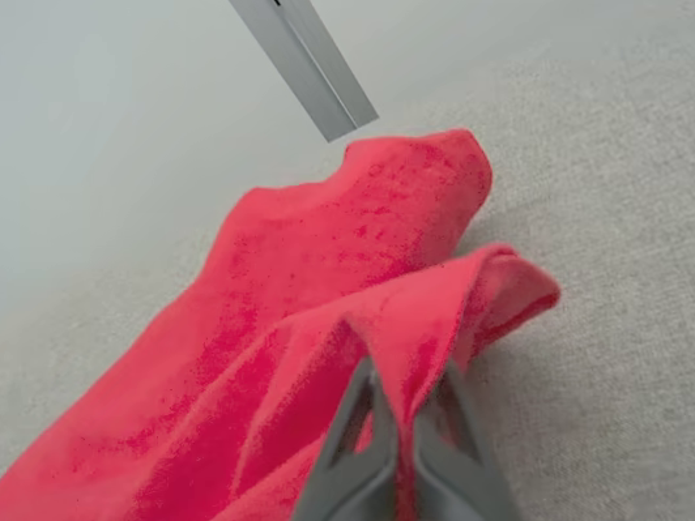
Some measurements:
**Question:** The spot at pixel (659, 223) is less than 0.14 m from camera, true? (yes/no)
**Answer:** No

**Question:** Checking: how far is the spot at pixel (378, 213) from my camera right now, in meters? Reply in plain English.
**Answer:** The camera is 0.207 m from the spot at pixel (378, 213).

**Question:** need distance the spot at pixel (420, 5) to the spot at pixel (63, 214)
(Unit: meters) Reply in plain English.
**Answer:** 0.577 m or so.

**Question:** Which is farther away in this picture, the spot at pixel (51, 239) or the spot at pixel (420, 5)? Reply in plain English.
**Answer:** The spot at pixel (51, 239) is further.

**Question:** How far into the scene is the spot at pixel (608, 140), counting from the camera, in meters? Reply in plain English.
**Answer:** Roughly 0.267 m.

**Question:** Looking at this photo, what's the depth of the spot at pixel (63, 214), in meters? Reply in plain English.
**Answer:** The camera is 0.945 m from the spot at pixel (63, 214).

**Question:** what depth is the spot at pixel (625, 210) at
(Unit: meters) Reply in plain English.
**Answer:** 0.231 m from the camera.

